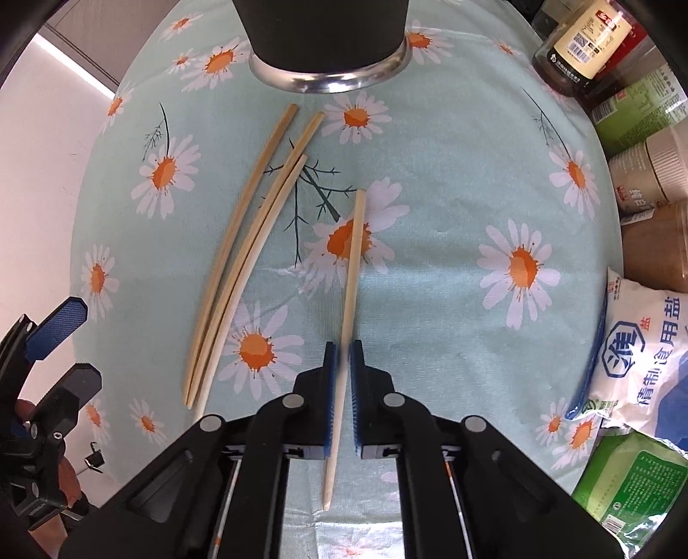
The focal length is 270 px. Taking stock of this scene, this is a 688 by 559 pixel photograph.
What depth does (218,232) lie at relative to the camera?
135mm

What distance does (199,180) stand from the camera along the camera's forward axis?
136 millimetres

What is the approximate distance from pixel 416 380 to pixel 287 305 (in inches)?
3.05

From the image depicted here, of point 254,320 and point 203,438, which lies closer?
point 203,438

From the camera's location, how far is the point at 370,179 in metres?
0.131

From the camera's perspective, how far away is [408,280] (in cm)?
12.9

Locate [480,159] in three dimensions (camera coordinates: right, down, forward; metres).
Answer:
(0.083, -0.074, 0.128)

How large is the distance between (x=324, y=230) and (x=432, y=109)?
104 mm

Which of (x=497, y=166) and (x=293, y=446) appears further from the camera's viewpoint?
(x=497, y=166)

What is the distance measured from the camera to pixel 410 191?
0.130m

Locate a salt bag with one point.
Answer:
[645,344]

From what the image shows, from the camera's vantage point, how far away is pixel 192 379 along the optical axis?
0.436 feet

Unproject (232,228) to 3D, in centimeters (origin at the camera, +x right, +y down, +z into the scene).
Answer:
(-5.8, -3.1, 13.2)

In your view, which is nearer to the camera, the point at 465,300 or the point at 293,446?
the point at 293,446

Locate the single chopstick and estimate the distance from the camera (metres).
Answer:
[351,266], 0.130 metres

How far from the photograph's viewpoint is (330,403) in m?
0.080

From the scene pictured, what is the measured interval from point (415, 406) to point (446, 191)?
4.29 inches

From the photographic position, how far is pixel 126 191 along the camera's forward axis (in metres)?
0.140

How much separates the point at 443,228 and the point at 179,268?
0.150m
